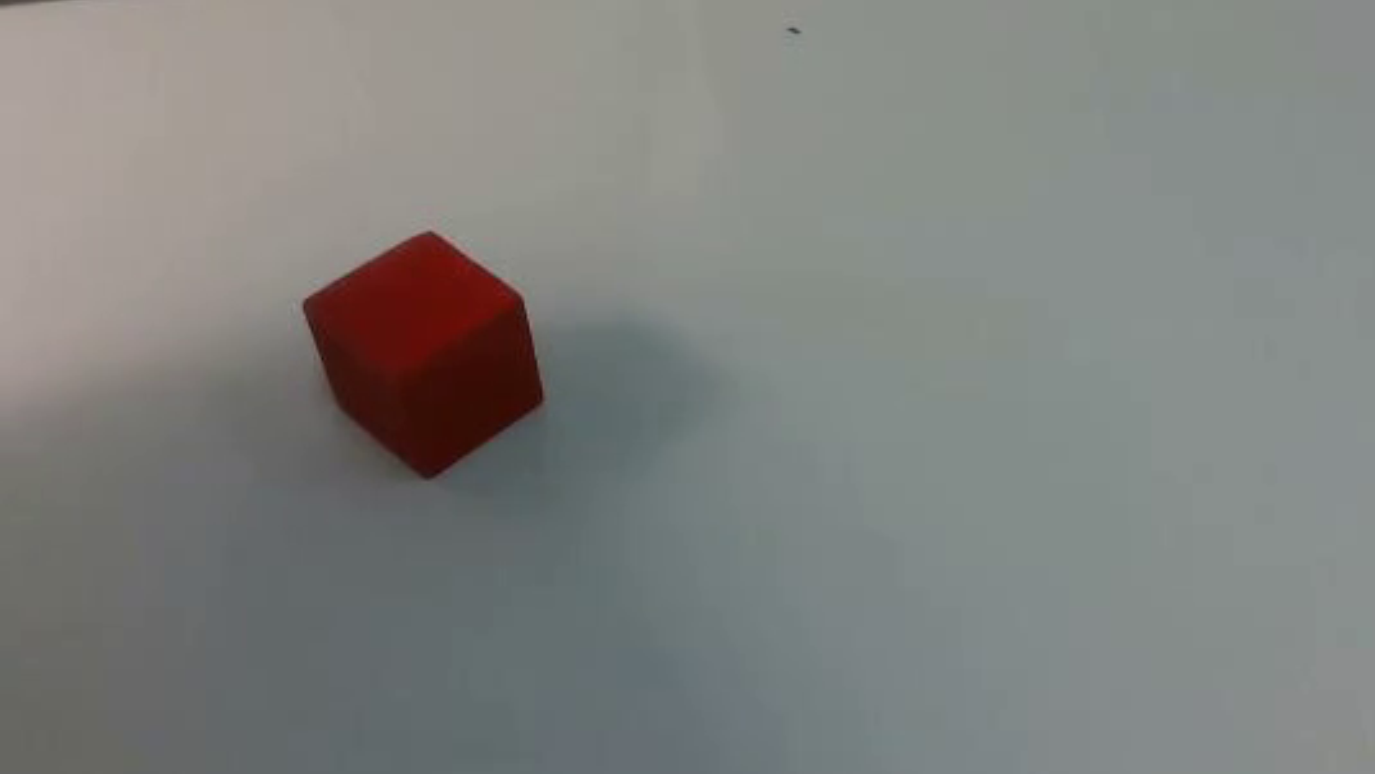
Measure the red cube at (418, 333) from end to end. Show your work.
Physical size ~ 6.6 cm
Endpoints: (371, 262), (488, 438)
Size in pixels = sqrt((488 - 371)**2 + (438 - 262)**2) = 211 px
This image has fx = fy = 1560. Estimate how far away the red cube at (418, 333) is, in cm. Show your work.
Distance = focal length * physical size / size in pixels = 1560 * 6.6 / 211 = 48.8 cm
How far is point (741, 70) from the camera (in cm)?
65.5
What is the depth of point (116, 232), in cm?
58.9
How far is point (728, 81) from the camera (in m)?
0.65
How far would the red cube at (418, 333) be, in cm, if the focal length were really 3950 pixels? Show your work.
Distance = focal length * physical size / size in pixels = 3950 * 6.6 / 211 = 123.6 cm
